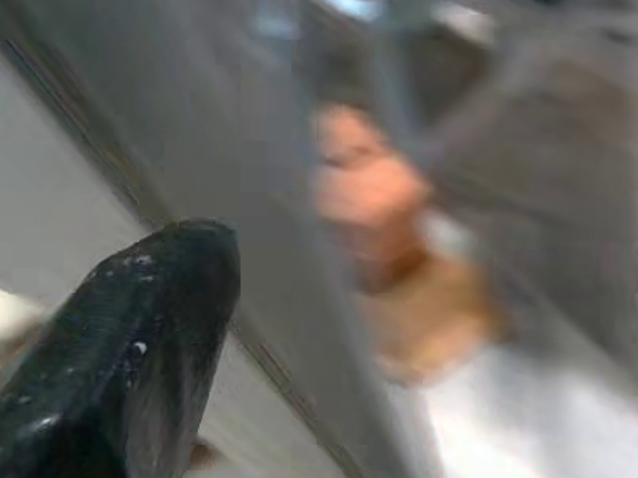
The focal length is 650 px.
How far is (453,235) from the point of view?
3.108 ft

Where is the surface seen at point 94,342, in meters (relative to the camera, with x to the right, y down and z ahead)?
(-0.022, 0.010, 0.066)

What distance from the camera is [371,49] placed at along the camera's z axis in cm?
86.8

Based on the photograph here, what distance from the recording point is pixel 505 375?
830 millimetres

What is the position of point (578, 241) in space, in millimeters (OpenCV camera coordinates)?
(378, 4, 891)

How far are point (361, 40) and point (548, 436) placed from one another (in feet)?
1.89

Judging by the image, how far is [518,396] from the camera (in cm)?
81.4

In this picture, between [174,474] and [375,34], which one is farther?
[375,34]

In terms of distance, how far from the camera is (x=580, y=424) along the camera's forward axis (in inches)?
30.77

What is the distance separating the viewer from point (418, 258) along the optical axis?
0.89 metres

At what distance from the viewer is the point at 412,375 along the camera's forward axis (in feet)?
2.80

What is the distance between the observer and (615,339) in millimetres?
816

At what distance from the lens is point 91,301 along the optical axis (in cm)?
7.3

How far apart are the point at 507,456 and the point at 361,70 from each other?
55.9cm

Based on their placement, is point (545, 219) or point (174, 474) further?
point (545, 219)

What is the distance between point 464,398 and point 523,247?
237 mm

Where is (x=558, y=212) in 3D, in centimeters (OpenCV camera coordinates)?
(35.8, -3.8, 91.9)

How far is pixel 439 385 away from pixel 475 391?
0.05 m

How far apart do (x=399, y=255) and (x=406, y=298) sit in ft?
0.20

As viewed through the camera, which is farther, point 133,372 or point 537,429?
point 537,429

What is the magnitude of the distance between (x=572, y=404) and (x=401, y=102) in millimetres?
488
